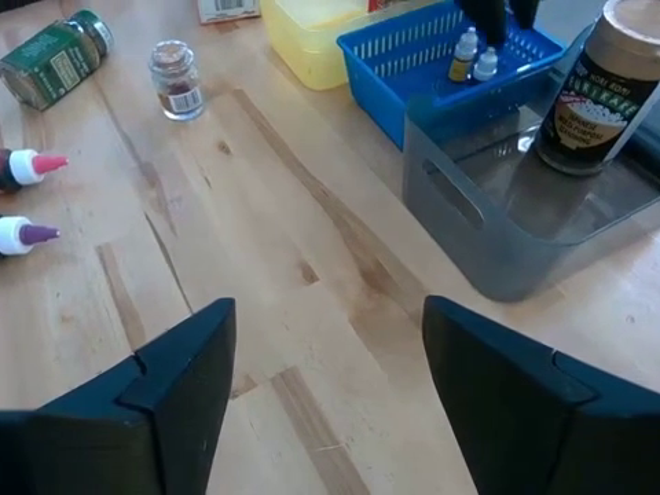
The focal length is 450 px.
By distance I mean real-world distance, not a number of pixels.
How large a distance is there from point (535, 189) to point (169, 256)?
0.28 meters

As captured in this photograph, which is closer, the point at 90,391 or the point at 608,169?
the point at 90,391

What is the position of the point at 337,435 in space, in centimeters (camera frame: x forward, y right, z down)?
(25.5, 0.4, 10.6)

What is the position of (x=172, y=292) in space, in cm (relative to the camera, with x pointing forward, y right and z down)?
(30.4, -11.0, 3.1)

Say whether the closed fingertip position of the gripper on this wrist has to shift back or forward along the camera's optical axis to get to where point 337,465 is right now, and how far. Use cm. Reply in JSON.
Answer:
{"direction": "forward", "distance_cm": 13.6}

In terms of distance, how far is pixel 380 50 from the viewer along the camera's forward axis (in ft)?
1.30

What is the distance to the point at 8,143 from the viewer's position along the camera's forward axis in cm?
38.5

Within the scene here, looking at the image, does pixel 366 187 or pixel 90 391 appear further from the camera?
pixel 366 187

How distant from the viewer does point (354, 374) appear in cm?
27.4

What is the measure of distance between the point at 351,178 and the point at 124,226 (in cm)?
18.2

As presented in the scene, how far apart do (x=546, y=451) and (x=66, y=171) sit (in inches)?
16.00

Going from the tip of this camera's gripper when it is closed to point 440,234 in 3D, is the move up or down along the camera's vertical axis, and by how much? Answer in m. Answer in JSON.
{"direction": "up", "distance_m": 0.027}

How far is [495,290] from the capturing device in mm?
294

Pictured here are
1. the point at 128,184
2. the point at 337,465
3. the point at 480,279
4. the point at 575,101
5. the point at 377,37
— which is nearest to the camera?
the point at 337,465

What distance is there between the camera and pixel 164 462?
0.06 meters

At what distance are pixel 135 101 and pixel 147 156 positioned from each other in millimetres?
81

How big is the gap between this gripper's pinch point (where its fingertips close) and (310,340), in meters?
0.18

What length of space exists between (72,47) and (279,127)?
0.726 ft

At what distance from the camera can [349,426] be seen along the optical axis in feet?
0.84

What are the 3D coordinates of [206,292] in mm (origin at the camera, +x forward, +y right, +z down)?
(304, -85, 31)

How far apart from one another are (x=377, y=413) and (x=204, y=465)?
0.20 meters

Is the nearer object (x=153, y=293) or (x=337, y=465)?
(x=337, y=465)

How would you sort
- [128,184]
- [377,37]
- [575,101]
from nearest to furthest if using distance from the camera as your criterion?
1. [575,101]
2. [128,184]
3. [377,37]

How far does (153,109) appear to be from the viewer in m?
0.41

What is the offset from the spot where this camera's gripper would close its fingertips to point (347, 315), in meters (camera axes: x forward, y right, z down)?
(0.186, 0.008, 0.027)

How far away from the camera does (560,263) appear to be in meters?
0.26

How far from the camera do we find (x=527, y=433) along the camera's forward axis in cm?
7.0
